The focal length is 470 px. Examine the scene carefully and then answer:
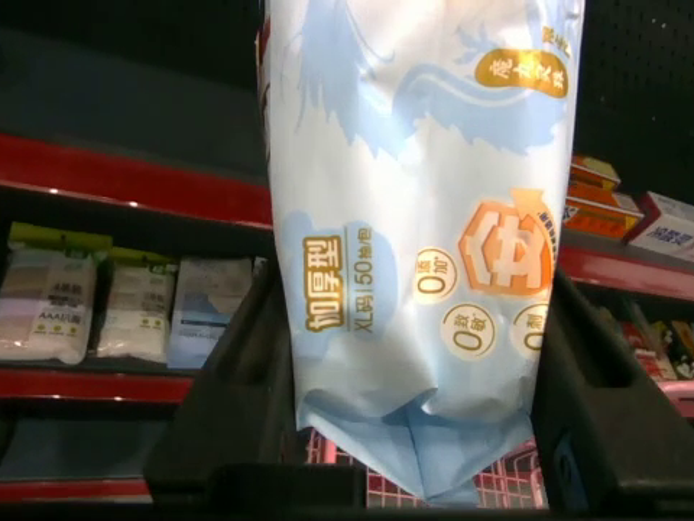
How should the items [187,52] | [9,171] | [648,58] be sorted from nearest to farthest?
[9,171] < [187,52] < [648,58]

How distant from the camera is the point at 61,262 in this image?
2.390ft

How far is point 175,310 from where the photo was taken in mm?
722

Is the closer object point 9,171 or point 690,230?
point 9,171

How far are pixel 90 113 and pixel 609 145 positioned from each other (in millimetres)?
710

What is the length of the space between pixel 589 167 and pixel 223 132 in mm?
423

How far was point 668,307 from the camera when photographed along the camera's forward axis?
3.591ft

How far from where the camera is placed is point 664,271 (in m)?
0.562

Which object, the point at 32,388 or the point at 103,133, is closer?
the point at 103,133

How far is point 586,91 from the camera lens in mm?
664

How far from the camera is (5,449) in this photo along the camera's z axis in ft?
3.088

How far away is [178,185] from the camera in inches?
15.67

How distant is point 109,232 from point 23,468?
52.6cm

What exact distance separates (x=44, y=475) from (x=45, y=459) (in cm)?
3.0

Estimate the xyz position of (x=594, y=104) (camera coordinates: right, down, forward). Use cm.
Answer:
(36.9, -23.2, 68.4)

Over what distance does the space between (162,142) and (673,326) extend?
1.235 metres

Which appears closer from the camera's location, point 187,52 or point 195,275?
point 187,52

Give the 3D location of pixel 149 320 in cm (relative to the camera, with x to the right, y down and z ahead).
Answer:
(-30.0, 9.2, 72.5)

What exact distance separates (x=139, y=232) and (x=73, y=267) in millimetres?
119

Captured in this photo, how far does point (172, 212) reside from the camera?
0.404 metres

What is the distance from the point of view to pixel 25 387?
2.188 feet

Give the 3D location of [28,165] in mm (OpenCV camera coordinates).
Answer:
(-242, -72, 365)

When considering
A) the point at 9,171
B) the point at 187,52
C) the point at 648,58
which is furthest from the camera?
the point at 648,58
